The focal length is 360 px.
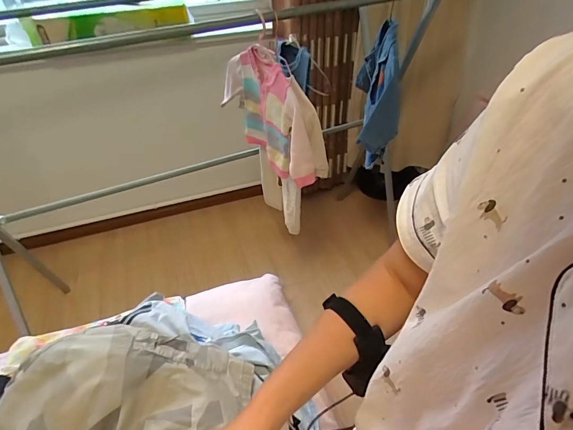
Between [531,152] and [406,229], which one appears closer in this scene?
[531,152]

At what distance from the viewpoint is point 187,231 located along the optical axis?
2115mm

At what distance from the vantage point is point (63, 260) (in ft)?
5.649

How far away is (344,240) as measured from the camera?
2.133 metres

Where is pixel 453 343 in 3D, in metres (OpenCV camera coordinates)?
(0.129, 0.099, 0.277)

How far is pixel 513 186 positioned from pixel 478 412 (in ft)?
0.538

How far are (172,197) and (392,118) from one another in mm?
1427

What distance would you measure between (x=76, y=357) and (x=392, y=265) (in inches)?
23.83

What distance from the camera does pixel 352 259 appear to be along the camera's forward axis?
6.732 ft

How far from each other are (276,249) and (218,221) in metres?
0.407

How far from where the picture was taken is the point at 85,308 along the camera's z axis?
1.811 metres

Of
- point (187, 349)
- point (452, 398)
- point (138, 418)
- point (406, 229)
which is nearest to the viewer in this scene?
point (452, 398)

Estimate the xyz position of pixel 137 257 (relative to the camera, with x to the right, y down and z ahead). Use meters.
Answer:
(-0.803, 0.228, 1.940)

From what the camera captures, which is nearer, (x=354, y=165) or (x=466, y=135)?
(x=466, y=135)

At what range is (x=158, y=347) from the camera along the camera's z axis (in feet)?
2.361

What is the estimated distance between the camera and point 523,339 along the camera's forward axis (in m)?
0.238

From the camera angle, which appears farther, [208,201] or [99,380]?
[208,201]

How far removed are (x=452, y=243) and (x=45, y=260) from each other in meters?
1.853

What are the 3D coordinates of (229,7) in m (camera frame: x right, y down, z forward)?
(-0.331, -1.217, 2.108)

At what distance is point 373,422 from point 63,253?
1806mm

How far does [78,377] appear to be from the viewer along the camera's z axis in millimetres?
644

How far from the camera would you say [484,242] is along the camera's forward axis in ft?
0.952

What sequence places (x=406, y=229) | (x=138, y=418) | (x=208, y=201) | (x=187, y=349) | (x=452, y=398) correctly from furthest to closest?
(x=208, y=201) → (x=187, y=349) → (x=138, y=418) → (x=406, y=229) → (x=452, y=398)
